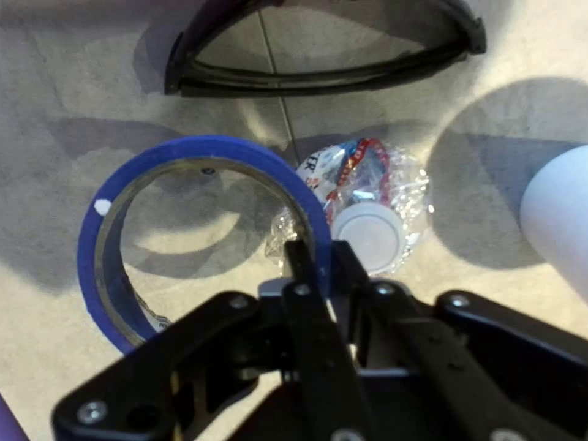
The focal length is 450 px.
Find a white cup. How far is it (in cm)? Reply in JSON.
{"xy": [576, 209], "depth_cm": 18.1}
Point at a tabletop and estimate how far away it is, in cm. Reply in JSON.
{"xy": [25, 343], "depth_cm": 27.0}
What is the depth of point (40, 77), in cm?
21.3
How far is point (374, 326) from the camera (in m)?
0.12
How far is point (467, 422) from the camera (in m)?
0.07
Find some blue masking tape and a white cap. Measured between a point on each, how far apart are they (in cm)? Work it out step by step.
Blue masking tape: pixel (209, 147), depth ≈ 15.7 cm
White cap: pixel (369, 236), depth ≈ 17.7 cm
Gap across the image ≈ 6.9 cm
Depth gap = 17.7 - 15.7 = 2.0 cm
Distance = √(gap across the image² + depth gap²) = √(6.9² + 2.0²) = 7.2 cm
